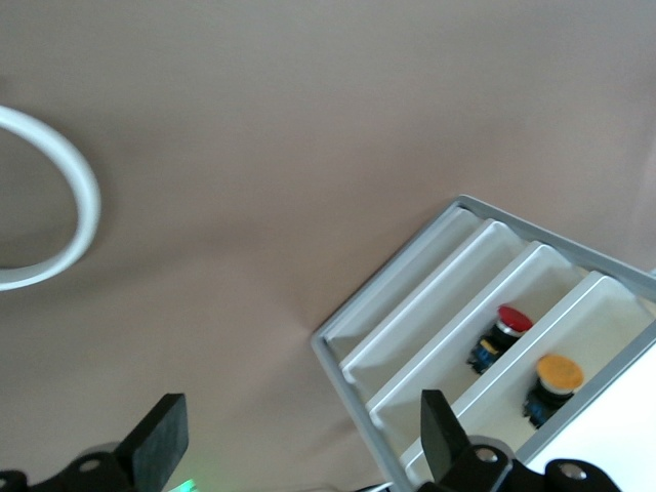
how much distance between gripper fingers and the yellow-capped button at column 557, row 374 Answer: 286 mm
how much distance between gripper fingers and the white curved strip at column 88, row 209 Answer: 306 mm
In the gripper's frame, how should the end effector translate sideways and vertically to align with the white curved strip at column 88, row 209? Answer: 213 mm to the left, then 82 mm up
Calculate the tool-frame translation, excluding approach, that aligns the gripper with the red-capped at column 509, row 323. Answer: 195 mm to the right, then 34 mm down
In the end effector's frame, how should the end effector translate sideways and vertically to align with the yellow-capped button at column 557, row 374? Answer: 211 mm to the right, then 64 mm down
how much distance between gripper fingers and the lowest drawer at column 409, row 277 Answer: 373 mm
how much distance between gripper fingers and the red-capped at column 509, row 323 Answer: 313 mm
